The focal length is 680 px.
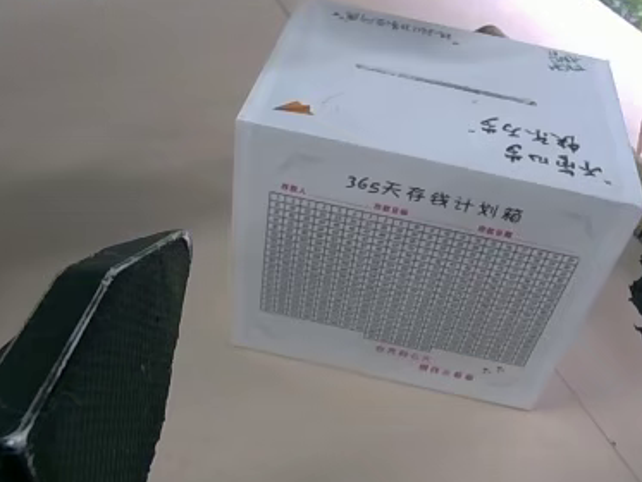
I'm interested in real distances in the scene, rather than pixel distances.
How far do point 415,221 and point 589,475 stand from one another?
0.526ft

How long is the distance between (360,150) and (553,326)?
0.127 metres

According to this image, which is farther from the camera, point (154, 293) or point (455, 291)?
point (455, 291)

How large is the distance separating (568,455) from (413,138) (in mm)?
184

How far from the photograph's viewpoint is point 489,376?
345 mm

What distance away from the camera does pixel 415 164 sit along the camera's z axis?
275 millimetres

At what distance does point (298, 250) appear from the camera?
314 millimetres

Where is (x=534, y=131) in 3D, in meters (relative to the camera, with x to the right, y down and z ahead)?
(0.094, -0.048, 0.290)

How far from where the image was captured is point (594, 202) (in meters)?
0.269

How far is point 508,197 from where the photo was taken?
0.276 m

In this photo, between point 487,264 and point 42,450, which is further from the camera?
point 487,264

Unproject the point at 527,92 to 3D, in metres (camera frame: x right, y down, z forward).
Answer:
(0.097, -0.071, 0.310)

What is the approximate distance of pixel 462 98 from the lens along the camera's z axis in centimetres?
30.1

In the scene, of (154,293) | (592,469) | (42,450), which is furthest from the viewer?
(592,469)

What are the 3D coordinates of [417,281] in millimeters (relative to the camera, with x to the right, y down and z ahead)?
(45, 18, 315)

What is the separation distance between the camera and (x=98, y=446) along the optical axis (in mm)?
72

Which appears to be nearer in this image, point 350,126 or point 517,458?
point 350,126

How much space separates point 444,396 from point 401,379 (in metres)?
0.024

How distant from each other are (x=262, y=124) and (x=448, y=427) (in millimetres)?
181

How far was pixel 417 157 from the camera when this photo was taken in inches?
10.75

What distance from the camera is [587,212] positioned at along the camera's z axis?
0.273 metres

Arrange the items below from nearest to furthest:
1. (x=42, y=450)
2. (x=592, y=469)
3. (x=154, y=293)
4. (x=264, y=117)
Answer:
(x=42, y=450), (x=154, y=293), (x=264, y=117), (x=592, y=469)

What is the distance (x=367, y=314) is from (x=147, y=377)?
25.2cm
